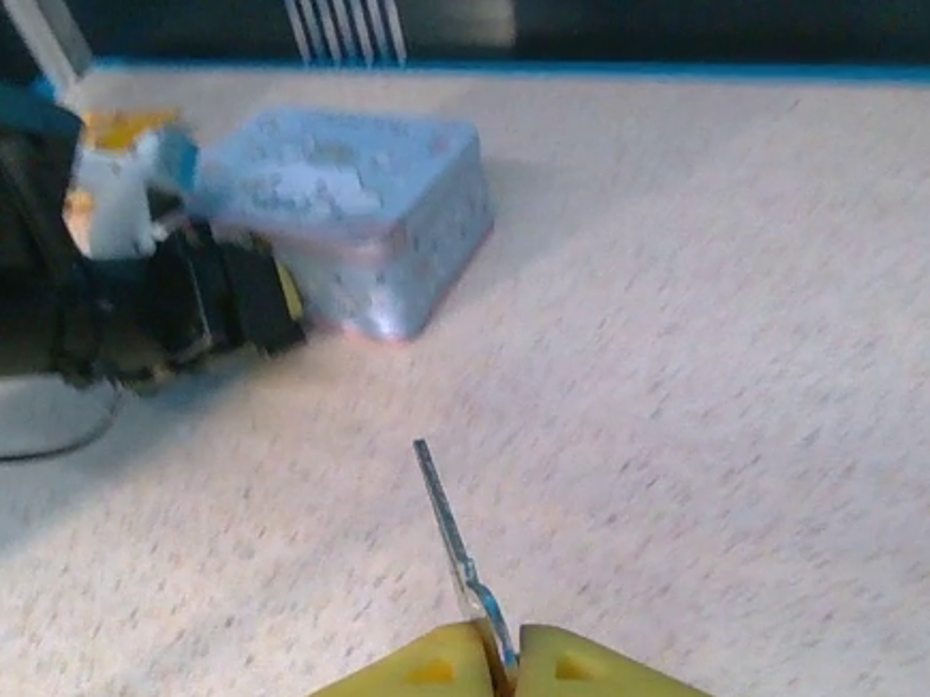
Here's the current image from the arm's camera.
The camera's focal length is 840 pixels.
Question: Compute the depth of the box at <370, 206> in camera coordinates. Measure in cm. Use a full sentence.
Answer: The z-distance from the camera to the box at <370, 206> is 46.0 centimetres.

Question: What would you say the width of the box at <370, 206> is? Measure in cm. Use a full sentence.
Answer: The span of the box at <370, 206> from edge to edge is 17.8 centimetres.

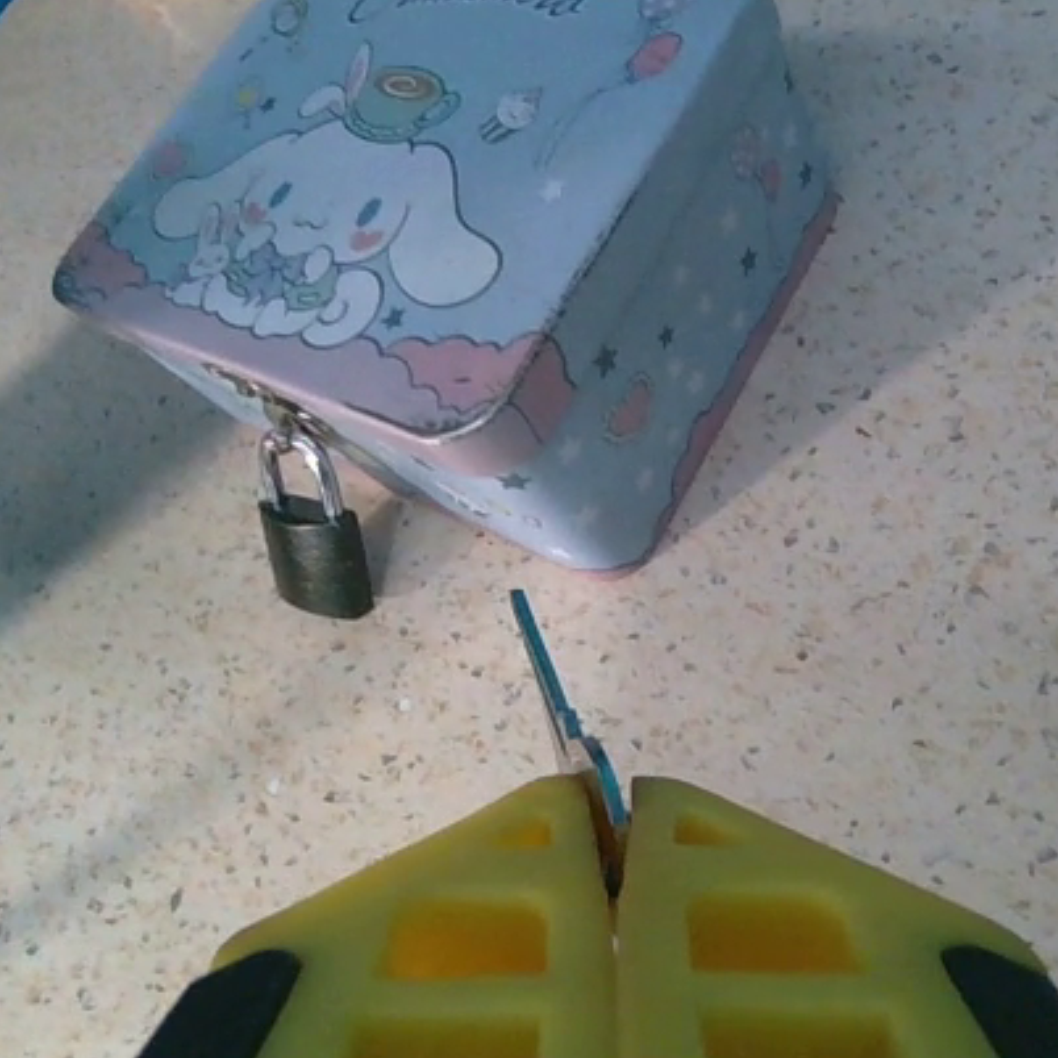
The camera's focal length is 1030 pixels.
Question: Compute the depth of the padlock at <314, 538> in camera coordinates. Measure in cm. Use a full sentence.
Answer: The z-distance from the camera to the padlock at <314, 538> is 25.8 centimetres.

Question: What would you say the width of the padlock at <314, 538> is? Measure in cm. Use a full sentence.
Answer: The span of the padlock at <314, 538> from edge to edge is 2.3 centimetres.

